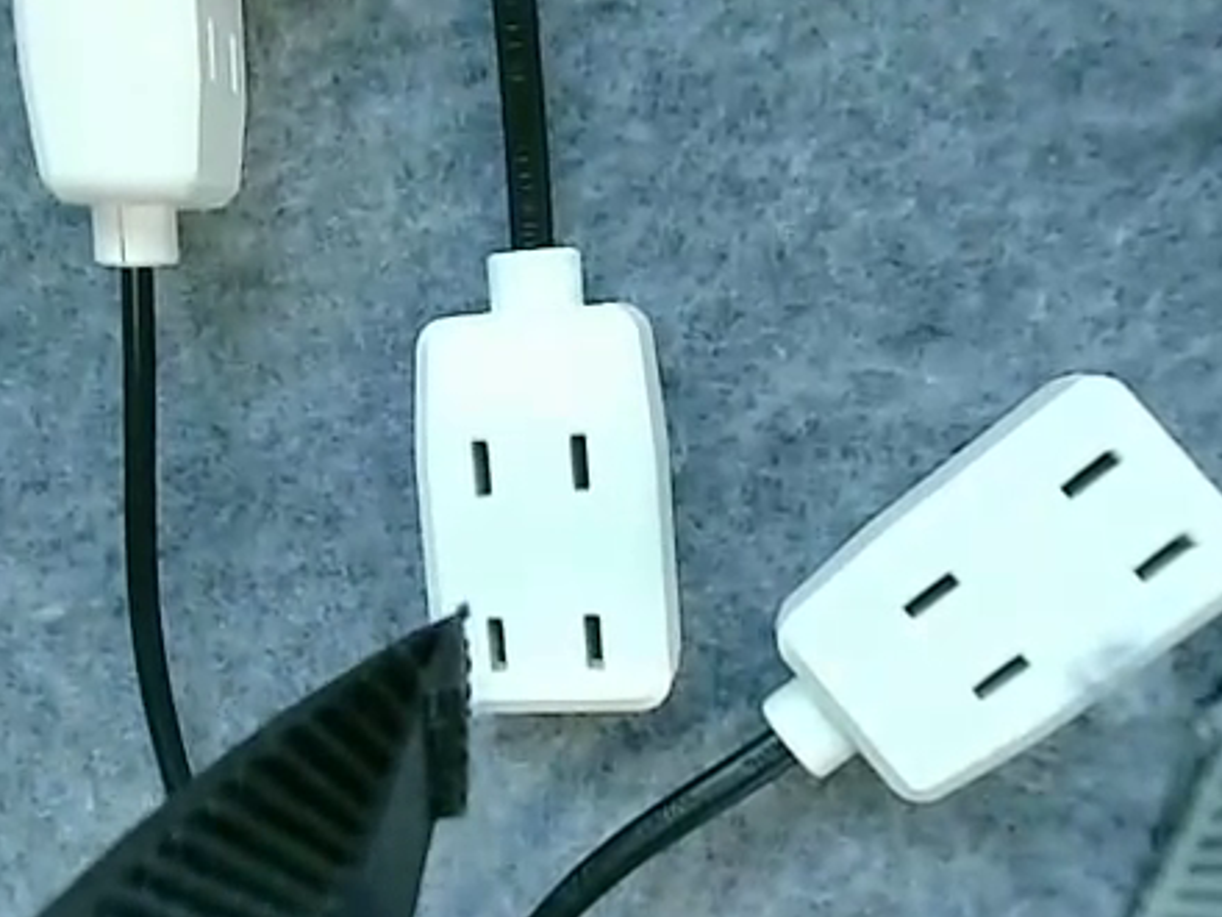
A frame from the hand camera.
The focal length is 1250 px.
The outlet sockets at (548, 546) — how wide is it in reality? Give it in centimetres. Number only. 3.3
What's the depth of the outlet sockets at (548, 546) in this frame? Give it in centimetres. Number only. 16.3
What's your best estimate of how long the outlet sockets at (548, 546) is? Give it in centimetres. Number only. 6.1
